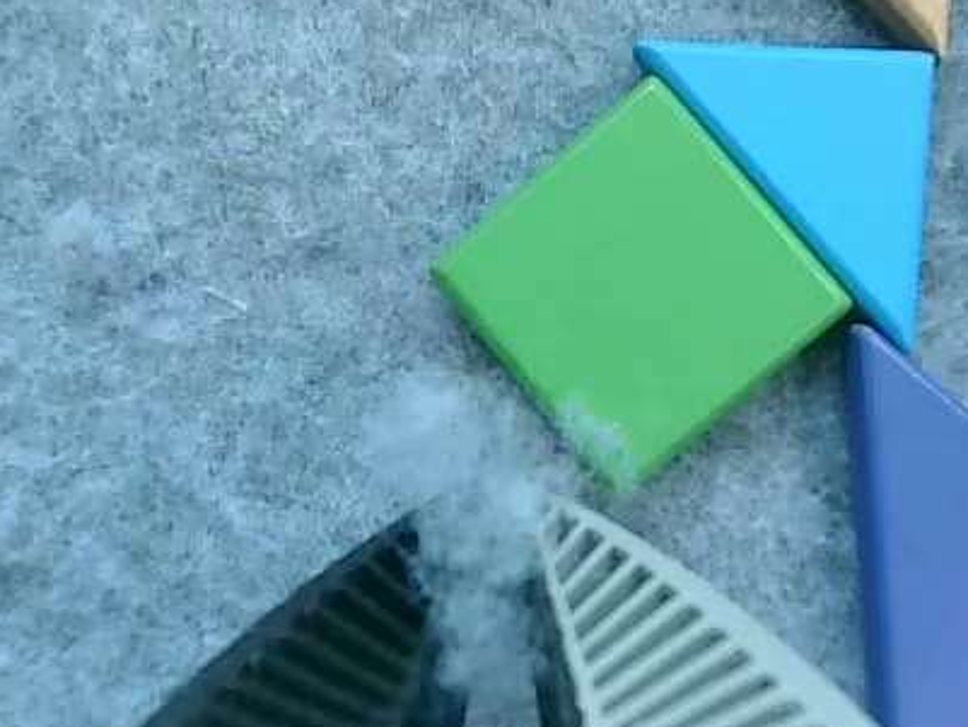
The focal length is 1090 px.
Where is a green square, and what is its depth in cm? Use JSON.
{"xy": [638, 283], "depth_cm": 12.1}
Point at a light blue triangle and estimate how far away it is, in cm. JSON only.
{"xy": [826, 126], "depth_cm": 12.1}
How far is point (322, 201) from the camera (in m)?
0.134
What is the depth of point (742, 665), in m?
0.096
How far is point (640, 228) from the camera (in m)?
0.121
